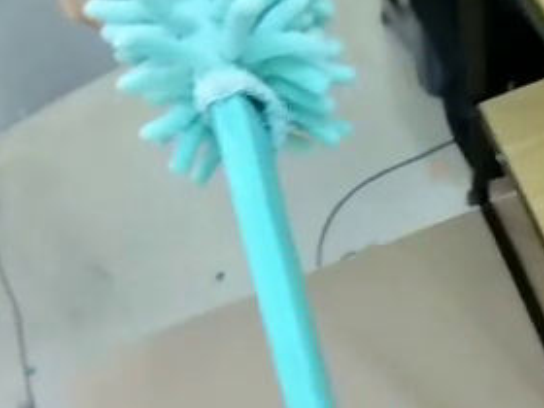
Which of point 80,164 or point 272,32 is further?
point 80,164

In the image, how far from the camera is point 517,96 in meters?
0.413

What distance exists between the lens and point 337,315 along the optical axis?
1.829 ft

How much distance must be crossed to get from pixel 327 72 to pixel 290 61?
0.014 metres

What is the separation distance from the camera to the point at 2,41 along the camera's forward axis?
6.855 feet

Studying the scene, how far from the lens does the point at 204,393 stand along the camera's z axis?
0.564 meters

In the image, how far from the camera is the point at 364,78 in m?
1.747

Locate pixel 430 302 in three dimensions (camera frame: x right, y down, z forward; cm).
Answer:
(12.4, 7.6, 54.0)

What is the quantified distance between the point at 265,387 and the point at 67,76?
1.608 metres

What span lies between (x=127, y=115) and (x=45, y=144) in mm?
264

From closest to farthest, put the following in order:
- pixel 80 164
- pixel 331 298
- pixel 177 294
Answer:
pixel 331 298
pixel 177 294
pixel 80 164

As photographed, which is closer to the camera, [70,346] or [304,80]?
[304,80]

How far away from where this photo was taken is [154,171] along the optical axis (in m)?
1.806

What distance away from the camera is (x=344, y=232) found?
63.06 inches

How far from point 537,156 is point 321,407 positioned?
0.267m

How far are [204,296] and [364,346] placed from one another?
1.116m

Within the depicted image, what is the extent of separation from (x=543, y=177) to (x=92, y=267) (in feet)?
4.920

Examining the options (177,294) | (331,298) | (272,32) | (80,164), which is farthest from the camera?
(80,164)

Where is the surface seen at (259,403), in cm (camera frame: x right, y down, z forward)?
(-1.1, 15.8, 54.8)

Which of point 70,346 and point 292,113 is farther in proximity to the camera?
point 70,346

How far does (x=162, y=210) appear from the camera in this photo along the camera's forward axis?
175.4cm

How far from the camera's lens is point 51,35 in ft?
6.655

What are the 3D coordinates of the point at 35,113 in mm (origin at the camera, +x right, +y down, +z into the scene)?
(-695, -279, 2004)
